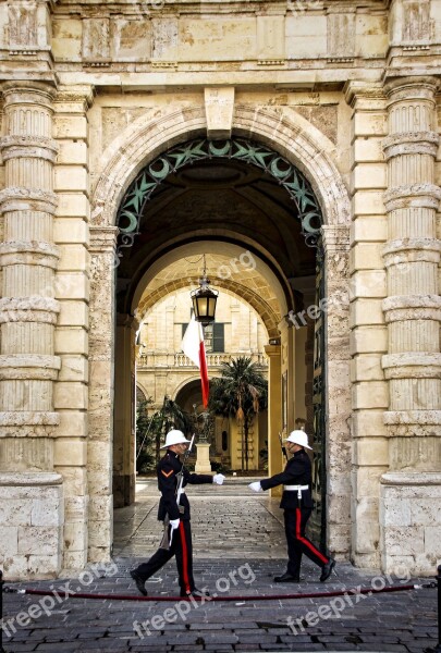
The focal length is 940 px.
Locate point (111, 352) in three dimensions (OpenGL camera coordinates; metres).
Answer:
(-1.20, -0.28, -10.37)

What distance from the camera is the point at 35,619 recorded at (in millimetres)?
7410

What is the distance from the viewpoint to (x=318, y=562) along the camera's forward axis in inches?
350

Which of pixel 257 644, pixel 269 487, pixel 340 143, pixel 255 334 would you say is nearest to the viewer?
pixel 257 644

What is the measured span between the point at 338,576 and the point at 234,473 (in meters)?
33.2

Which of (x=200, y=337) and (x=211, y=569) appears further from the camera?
(x=200, y=337)

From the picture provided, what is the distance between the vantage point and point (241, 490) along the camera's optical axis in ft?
79.0

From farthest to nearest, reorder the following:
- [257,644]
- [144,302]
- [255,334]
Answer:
[255,334] > [144,302] > [257,644]

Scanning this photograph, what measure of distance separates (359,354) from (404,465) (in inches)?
48.8

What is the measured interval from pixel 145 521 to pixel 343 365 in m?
5.61

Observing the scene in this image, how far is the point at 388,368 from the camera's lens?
381 inches

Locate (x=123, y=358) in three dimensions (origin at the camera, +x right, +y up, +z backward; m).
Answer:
(-1.75, -0.58, -16.98)

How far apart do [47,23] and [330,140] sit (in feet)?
10.8

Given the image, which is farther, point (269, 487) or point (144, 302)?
point (144, 302)

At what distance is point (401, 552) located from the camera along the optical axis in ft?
30.3

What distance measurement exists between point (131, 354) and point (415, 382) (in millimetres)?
8984

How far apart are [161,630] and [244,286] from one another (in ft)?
52.2

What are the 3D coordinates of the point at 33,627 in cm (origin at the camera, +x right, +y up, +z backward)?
(-142, -229, -716)

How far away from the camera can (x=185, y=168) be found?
15320mm

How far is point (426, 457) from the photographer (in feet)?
30.9

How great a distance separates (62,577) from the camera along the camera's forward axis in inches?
367

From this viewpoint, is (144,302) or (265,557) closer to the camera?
(265,557)

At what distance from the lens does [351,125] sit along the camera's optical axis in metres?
10.4
